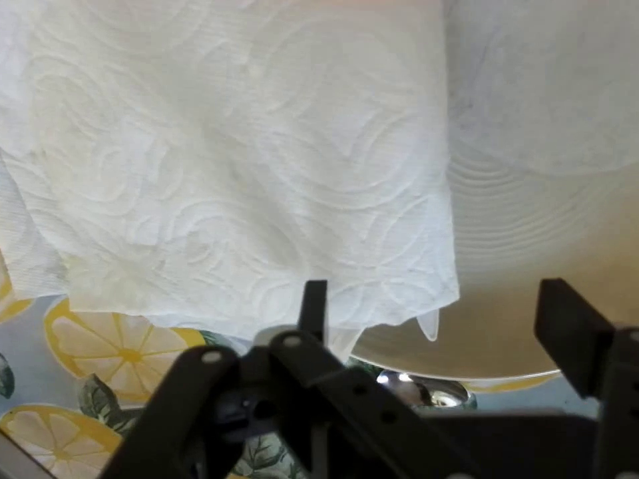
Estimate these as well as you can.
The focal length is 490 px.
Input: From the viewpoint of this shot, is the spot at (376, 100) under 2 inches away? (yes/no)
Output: no
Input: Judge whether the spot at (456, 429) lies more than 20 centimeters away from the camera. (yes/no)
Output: no
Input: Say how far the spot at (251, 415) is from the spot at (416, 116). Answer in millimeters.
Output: 86
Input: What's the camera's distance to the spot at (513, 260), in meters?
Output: 0.202
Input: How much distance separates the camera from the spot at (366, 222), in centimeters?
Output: 15.1
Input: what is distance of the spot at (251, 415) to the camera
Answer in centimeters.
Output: 11.5
